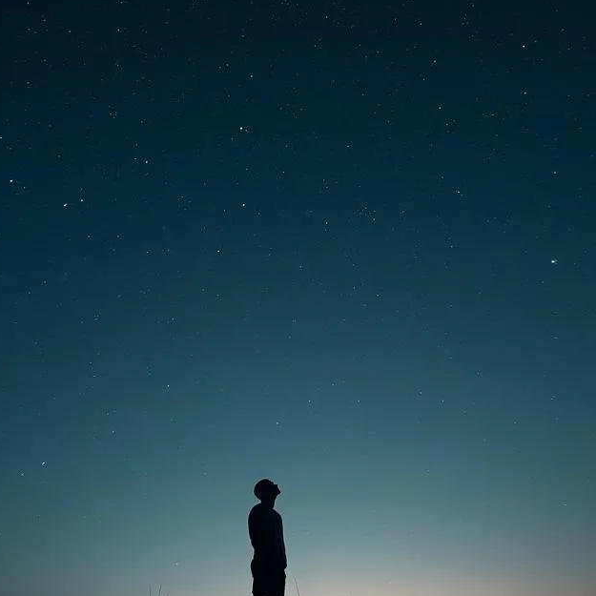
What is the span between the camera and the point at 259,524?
8154mm

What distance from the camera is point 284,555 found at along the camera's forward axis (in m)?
8.13

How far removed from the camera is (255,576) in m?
7.95

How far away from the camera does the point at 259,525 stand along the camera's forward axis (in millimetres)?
8155
